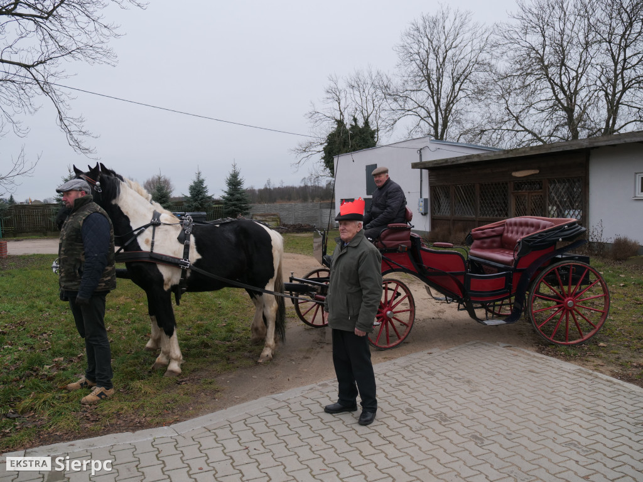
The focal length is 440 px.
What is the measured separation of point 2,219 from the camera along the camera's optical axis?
27531mm

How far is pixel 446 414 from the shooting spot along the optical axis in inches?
152

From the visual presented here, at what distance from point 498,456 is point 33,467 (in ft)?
10.8

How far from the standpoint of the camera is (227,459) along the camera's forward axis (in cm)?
318

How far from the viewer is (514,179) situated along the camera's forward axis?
15.1 metres

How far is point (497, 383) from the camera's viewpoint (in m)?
4.55

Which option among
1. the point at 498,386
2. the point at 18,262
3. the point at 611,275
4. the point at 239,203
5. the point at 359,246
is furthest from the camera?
the point at 239,203

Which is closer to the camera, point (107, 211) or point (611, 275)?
point (107, 211)

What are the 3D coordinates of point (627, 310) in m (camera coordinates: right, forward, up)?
(5.03, 7.27, -1.14)

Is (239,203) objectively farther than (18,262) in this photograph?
Yes

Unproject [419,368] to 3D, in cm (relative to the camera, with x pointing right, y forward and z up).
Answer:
(110, 501, -144)

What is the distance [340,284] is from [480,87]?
105ft

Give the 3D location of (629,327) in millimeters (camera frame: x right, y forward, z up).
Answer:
(4470, 6426, -1253)

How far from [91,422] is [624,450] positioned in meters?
4.28

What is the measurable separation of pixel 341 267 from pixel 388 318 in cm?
215

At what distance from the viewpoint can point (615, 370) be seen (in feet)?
16.4

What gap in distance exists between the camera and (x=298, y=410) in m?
4.00

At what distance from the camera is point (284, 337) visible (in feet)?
19.4

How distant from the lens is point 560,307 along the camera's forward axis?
589cm

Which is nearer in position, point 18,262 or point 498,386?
point 498,386

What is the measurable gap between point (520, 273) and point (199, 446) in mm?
4577

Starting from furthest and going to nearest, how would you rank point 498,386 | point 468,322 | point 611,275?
1. point 611,275
2. point 468,322
3. point 498,386

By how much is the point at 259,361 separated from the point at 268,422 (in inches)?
66.2
